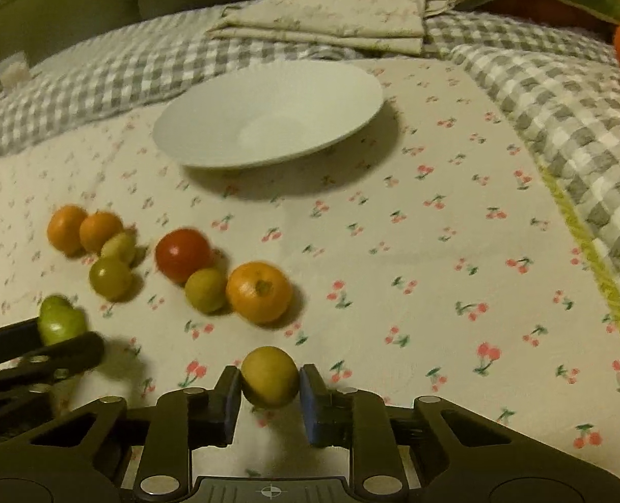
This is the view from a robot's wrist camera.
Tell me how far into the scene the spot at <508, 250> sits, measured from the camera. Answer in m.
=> 0.214 metres.
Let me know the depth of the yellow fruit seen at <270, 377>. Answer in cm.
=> 12.4 centimetres.
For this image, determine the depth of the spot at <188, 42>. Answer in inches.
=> 19.0 inches.
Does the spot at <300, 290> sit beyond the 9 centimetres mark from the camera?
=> Yes.
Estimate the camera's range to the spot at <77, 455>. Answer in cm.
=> 5.3 centimetres.
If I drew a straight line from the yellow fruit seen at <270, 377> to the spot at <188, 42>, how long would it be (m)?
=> 0.531 metres.
